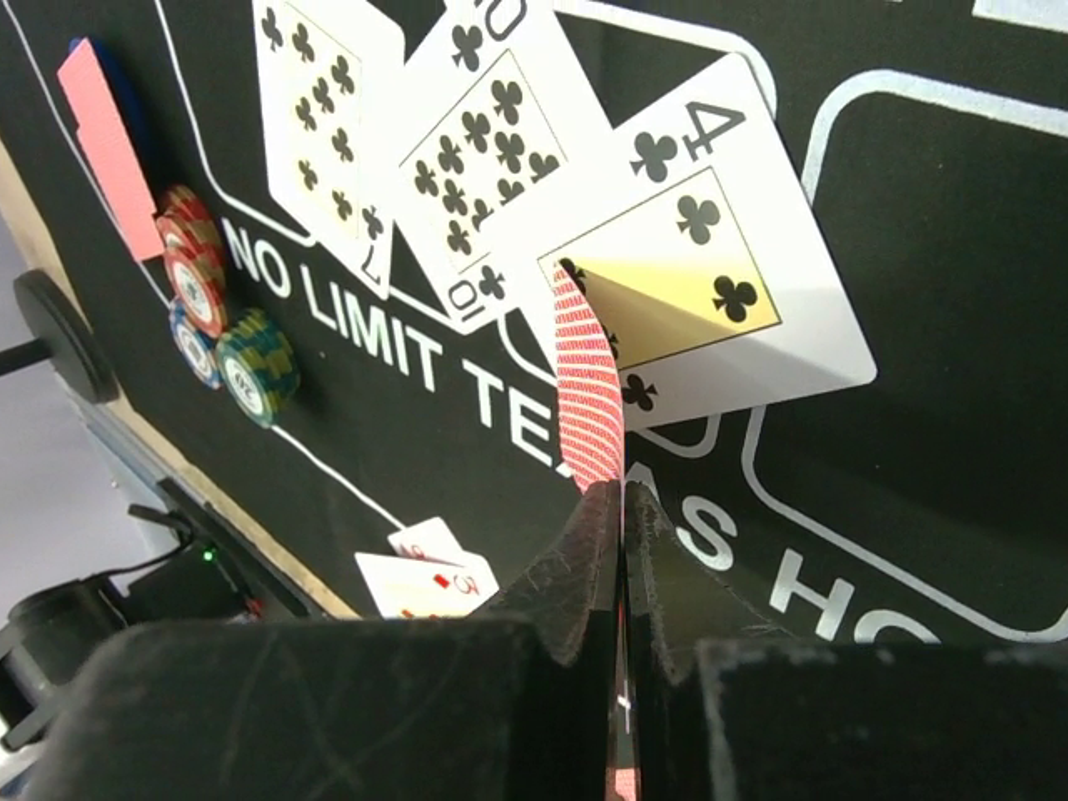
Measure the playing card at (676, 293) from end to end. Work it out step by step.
Real size ≈ 6.2 cm
Edges: (609, 138), (726, 409)
Size in pixels = √((726 - 609)² + (409 - 138)²) = 295 px
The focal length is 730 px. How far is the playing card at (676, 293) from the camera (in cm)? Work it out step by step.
Depth = focal length · real size / size in pixels = 730 · 6.2 / 295 = 15.3 cm
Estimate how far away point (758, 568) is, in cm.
17.9
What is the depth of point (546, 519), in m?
0.23
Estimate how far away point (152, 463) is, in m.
0.60
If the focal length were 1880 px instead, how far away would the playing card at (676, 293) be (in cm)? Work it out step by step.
Depth = focal length · real size / size in pixels = 1880 · 6.2 / 295 = 39.5 cm
